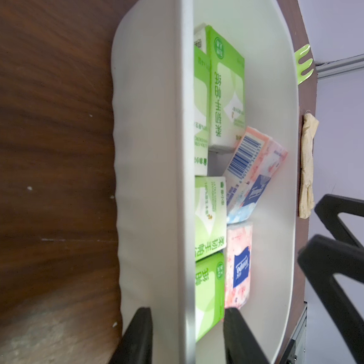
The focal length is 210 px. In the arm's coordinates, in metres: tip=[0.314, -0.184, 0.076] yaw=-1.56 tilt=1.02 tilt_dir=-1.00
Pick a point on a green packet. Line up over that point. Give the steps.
Green packet: at (208, 290)
Going straight down, the gripper lands at: (127, 282)
Error right in the image ≈ 0.047 m
Error up in the image ≈ -0.016 m
Image right, in the arm's axes = (cos(yaw), sin(yaw)) = (cos(-1.56), sin(-1.56)) = (0.011, -1.000)
Image up, in the arm's axes = (-sin(yaw), cos(yaw)) = (1.000, 0.011)
Move = error right * image right + error up * image up = 0.047 * (0.011, -1.000) + (-0.016) * (1.000, 0.011) = (-0.015, -0.047) m
Goal = tip + move = (0.314, -0.184) + (-0.015, -0.047) = (0.299, -0.231) m
Length of the move = sqrt((-0.015)^2 + (-0.047)^2) = 0.049 m
Lined up already (within 0.02 m)? 0.049 >= 0.02, so no
